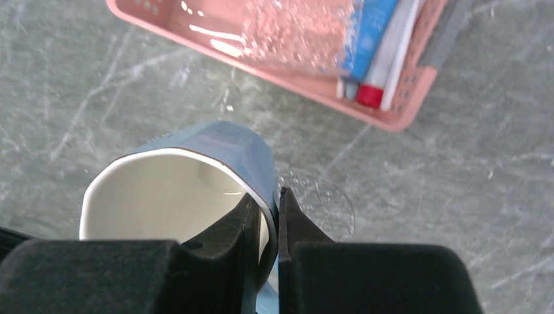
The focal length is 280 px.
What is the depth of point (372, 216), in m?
0.362
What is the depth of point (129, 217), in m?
0.139
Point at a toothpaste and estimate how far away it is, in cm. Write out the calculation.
Position in the image: (395, 42)
Endpoints: (378, 48), (404, 56)
Apparent span = sqrt((404 - 378)**2 + (56 - 48)**2) = 27 px
Physical span ~ 2.8 cm
Distance = focal length * physical span / apparent span = 280 * 2.8 / 27 = 29.0 cm
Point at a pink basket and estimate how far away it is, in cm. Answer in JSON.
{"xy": [160, 16], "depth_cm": 31.2}
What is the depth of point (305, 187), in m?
0.359
